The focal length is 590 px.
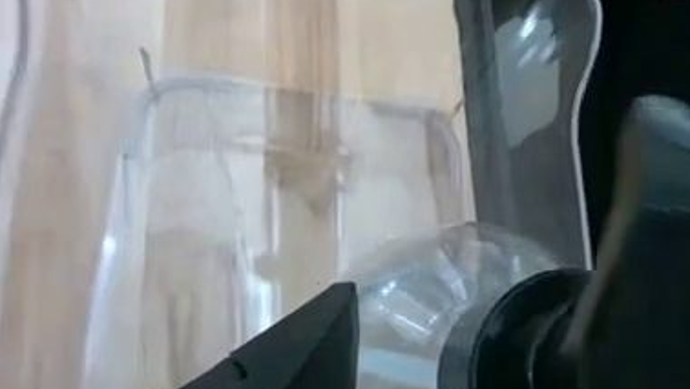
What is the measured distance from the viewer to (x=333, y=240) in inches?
10.83

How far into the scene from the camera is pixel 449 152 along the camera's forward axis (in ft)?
1.006

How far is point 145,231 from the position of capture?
0.256 m

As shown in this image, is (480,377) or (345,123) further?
(345,123)

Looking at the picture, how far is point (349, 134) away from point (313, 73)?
0.036m

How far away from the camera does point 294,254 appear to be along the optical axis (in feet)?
0.880

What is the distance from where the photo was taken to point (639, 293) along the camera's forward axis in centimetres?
6.6

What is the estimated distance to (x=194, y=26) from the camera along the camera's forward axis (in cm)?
29.5

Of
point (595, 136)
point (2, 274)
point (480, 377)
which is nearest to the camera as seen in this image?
point (480, 377)

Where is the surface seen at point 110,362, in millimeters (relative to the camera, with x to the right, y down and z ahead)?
(-87, 64, 237)

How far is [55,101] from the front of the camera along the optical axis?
26.7 centimetres

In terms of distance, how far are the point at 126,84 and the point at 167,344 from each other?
0.114m

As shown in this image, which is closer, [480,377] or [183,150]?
[480,377]

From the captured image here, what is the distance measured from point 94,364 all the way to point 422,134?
0.178 m

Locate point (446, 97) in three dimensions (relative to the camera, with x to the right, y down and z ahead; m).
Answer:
(0.056, -0.052, 0.318)

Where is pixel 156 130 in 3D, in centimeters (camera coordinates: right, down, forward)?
(-8.0, -2.7, 27.2)

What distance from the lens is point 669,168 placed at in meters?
0.066

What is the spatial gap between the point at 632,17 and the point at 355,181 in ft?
1.652

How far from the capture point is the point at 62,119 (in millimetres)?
265

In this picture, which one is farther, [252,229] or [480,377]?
[252,229]

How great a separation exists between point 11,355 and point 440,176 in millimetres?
193

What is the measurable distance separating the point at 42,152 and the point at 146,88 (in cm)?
4.9

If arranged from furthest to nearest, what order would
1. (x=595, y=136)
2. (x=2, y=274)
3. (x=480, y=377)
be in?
1. (x=595, y=136)
2. (x=2, y=274)
3. (x=480, y=377)
